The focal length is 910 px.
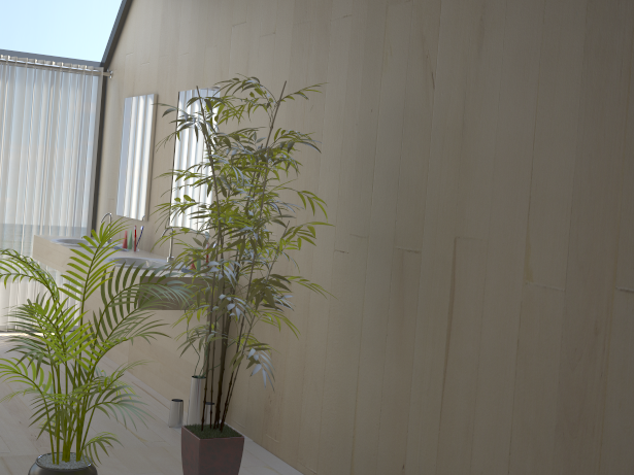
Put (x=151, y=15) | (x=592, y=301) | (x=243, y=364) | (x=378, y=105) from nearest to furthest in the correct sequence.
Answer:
1. (x=592, y=301)
2. (x=378, y=105)
3. (x=243, y=364)
4. (x=151, y=15)

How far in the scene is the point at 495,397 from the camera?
3.16 m

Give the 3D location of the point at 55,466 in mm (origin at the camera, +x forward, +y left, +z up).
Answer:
(3348, 964, -842)

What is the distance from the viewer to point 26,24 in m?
16.2

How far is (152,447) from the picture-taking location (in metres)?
4.39

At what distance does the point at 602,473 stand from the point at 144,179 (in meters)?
4.10

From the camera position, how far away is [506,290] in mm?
3127

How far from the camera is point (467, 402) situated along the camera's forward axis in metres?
3.28

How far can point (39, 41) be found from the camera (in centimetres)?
1629

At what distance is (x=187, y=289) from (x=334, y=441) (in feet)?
3.19

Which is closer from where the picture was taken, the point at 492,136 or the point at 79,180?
the point at 492,136

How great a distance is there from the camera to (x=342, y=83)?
407 centimetres

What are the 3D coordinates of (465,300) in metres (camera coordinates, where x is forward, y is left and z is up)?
(3.31, -0.52, -0.22)

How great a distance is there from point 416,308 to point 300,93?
1025 mm

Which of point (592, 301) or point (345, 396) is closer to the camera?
point (592, 301)

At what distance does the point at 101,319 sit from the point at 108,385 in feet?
0.88

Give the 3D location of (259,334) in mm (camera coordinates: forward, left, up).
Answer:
(4664, 295, -491)

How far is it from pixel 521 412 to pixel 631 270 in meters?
0.64

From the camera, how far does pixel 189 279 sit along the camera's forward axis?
15.8ft

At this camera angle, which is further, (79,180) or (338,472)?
(79,180)

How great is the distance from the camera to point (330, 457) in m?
4.04

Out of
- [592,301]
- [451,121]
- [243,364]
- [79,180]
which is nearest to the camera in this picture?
[592,301]

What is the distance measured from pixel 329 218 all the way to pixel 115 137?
3.22m
